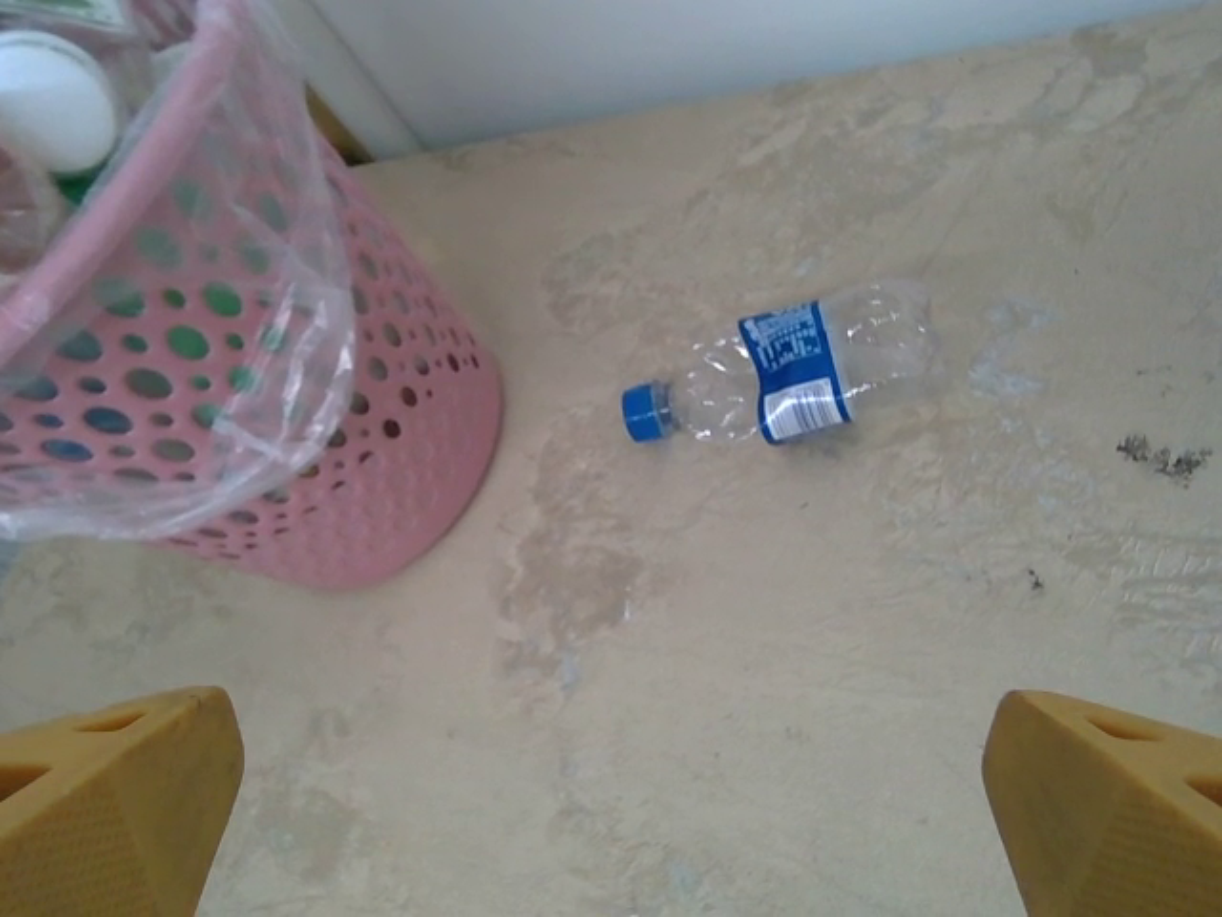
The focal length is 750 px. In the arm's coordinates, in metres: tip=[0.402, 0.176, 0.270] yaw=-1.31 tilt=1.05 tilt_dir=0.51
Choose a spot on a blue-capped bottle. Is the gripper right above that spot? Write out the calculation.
Blue-capped bottle: at (793, 373)
Going straight down, the gripper lands at: (864, 840)
Error right in the picture ≈ 0.003 m
Error up in the picture ≈ 0.193 m
Picture right, in the arm's axes = (cos(yaw), sin(yaw)) = (cos(-1.31), sin(-1.31)) = (0.258, -0.966)
Picture up, in the arm's axes = (-sin(yaw), cos(yaw)) = (0.966, 0.258)
Move = error right × picture right + error up × picture up = 0.003 × (0.258, -0.966) + 0.193 × (0.966, 0.258) = (0.187, 0.047) m
New position = tip + move = (0.402, 0.176) + (0.187, 0.047) = (0.589, 0.223) m
Distance to move = √(0.187² + 0.047²) = 0.193 m
Lined up (within 0.02 m)? 0.193 ≥ 0.02, so no
